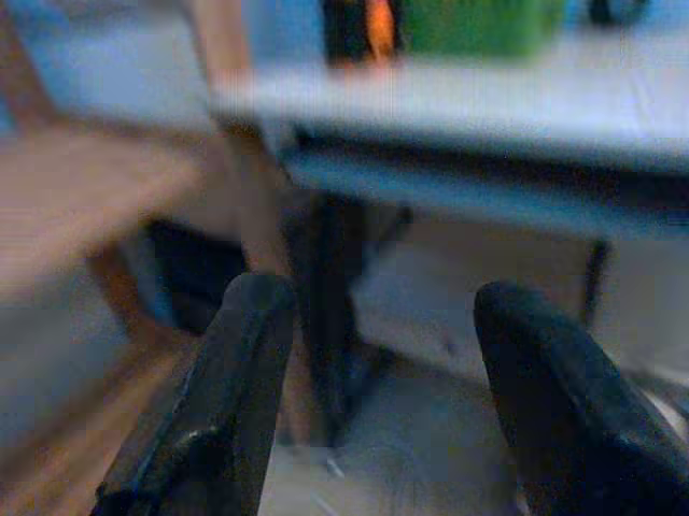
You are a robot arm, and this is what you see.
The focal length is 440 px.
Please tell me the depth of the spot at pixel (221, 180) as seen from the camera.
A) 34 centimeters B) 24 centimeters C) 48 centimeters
C
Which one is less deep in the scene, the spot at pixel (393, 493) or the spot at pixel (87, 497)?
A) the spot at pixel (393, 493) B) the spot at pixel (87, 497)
B
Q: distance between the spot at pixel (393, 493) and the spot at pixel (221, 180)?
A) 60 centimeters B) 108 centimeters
A
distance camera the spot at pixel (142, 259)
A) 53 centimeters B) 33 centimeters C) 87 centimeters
C
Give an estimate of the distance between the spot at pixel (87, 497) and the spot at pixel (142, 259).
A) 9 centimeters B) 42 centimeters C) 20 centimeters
B
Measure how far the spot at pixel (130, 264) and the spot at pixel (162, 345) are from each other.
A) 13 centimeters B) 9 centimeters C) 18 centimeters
C
